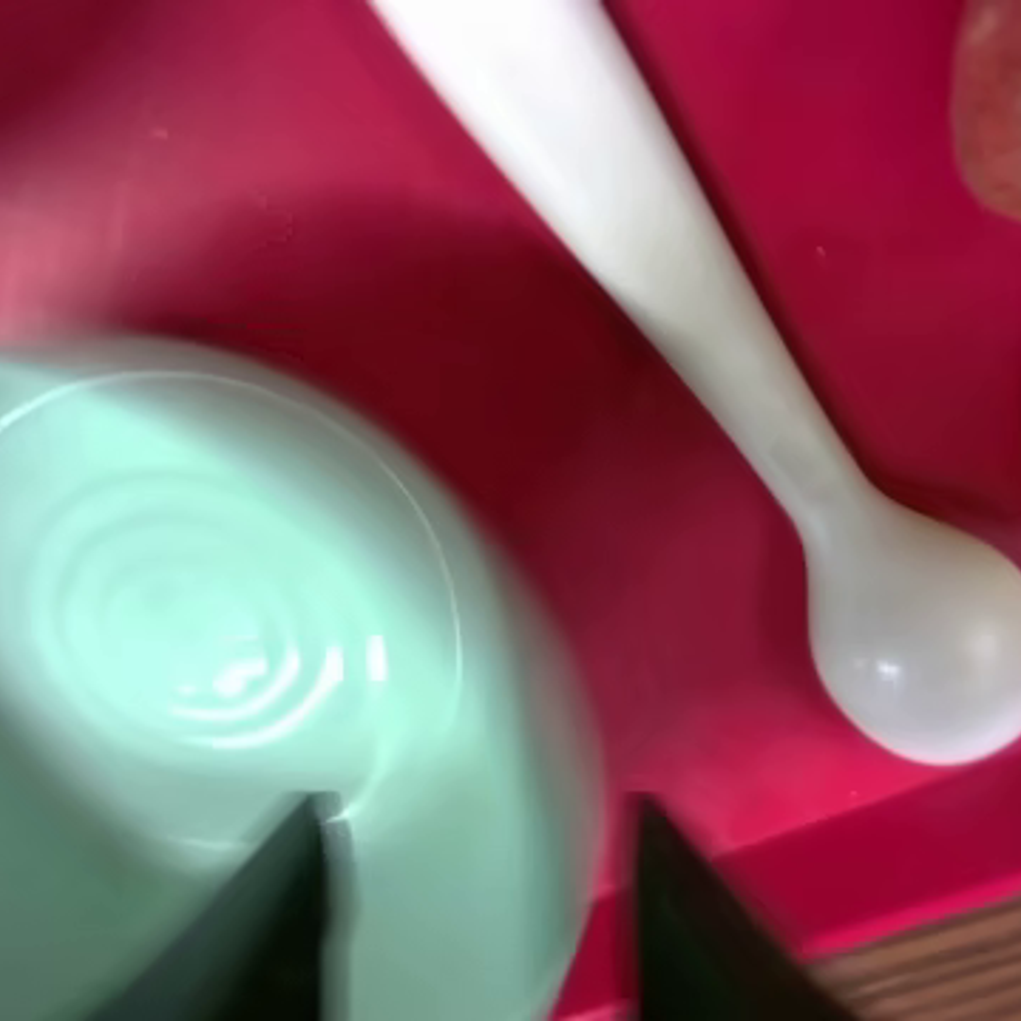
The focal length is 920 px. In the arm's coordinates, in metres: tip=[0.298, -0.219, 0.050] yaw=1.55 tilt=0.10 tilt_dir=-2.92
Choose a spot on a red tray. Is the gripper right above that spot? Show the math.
Red tray: at (148, 165)
Spot straight below the gripper: (488, 629)
Offset right in the image ≈ -0.046 m
Offset up in the image ≈ 0.065 m
Image right, in the arm's axes = (cos(yaw), sin(yaw)) = (cos(1.55), sin(1.55)) = (0.021, 1.000)
Image up, in the arm's axes = (-sin(yaw), cos(yaw)) = (-1.000, 0.021)
Move = offset right × image right + offset up × image up = -0.046 × (0.021, 1.000) + 0.065 × (-1.000, 0.021) = (-0.066, -0.045) m
Target = tip + move = (0.298, -0.219) + (-0.066, -0.045) = (0.232, -0.264) m
Length of the move = √((-0.066)² + (-0.045)²) = 0.080 m
Lined up (within 0.02 m)? 0.080 ≥ 0.02, so no
